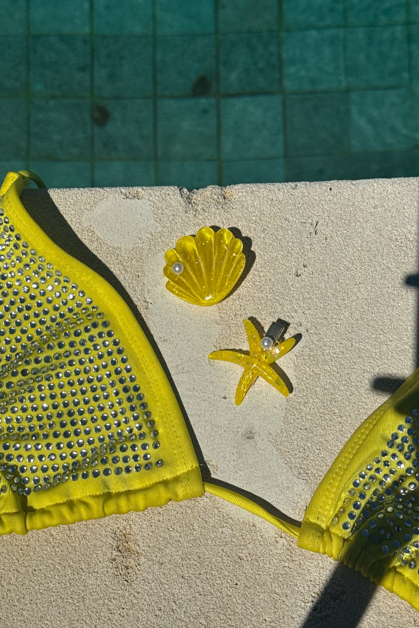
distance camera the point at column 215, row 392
About 416 mm
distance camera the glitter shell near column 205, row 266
About 419 mm
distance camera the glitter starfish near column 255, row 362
About 408 mm
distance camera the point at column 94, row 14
About 587 mm
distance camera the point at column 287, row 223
About 435 mm
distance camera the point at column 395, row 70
About 578 mm
